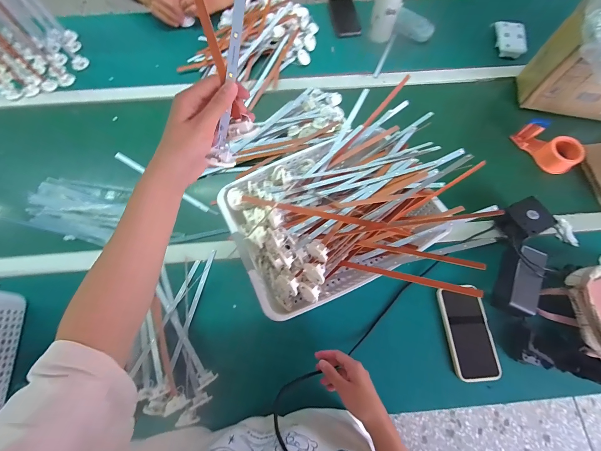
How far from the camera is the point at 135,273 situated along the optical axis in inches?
11.69

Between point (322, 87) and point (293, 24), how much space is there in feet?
0.658

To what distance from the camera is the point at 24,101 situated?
0.684m

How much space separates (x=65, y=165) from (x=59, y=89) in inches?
7.60

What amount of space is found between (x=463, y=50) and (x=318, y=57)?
40.7 centimetres

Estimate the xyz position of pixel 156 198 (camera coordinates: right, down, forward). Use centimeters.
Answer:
(-15.1, -2.8, 28.0)

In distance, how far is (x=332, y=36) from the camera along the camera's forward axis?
762 mm

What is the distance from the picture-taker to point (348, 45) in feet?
2.529

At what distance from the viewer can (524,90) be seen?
0.664m

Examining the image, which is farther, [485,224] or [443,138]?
[443,138]

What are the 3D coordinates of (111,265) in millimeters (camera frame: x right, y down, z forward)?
(-197, 42, 280)

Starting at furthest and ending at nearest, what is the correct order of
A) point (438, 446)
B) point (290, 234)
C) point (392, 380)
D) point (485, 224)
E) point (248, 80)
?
point (438, 446) → point (248, 80) → point (485, 224) → point (392, 380) → point (290, 234)

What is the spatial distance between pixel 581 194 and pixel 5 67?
1456 millimetres

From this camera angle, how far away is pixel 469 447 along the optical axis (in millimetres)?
1060

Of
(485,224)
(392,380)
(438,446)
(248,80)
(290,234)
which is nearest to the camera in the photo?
(290,234)

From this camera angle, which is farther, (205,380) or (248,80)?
(248,80)

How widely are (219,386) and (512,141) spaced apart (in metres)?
0.849

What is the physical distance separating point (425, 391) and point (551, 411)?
1.133 meters

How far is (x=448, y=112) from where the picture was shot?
2.444ft

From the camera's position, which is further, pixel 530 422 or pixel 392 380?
pixel 530 422

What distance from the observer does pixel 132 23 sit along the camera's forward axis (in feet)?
2.486

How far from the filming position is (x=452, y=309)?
1.705 feet

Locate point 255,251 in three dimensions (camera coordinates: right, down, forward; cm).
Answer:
(-8.7, 5.1, 51.4)
